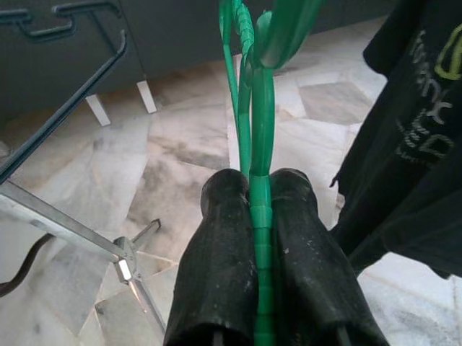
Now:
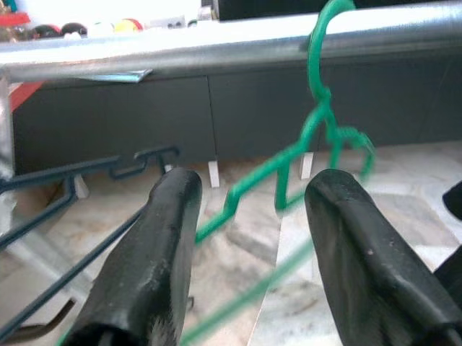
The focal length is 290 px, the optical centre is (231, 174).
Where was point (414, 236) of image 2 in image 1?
[347, 116]
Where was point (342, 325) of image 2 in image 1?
on the gripper
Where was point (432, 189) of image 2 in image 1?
[358, 72]
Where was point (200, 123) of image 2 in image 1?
[116, 37]
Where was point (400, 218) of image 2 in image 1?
[334, 104]
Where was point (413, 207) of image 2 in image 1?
[344, 91]
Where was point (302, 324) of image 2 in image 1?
hidden
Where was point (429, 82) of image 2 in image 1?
out of view
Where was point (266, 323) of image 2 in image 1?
hidden
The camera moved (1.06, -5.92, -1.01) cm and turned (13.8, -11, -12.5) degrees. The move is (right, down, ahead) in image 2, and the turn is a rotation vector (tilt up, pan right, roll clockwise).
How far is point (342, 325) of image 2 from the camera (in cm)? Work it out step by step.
Match in image 1: it moves with the camera, so can't triangulate
Depth ≈ 7.5 cm
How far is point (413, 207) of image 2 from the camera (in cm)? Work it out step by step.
Match in image 1: (344, 91)
Lens distortion: small
Corrected for the turn = (344, 91) rotated by (-13.8, 11, 12.5) degrees = (419, 192)
Shift in y = 192 − 207 = -15 px
Pixels from centre = 192 − 174 = 18 px
Depth = (focal length × move down − pixels from centre × move ahead) ÷ shift = (290 × (-5.92) − 18 × (-1.01)) ÷ (-15) = (-1716.8 − (-18.18)) ÷ (-15) = -1698.62 ÷ (-15) = 113.2 cm
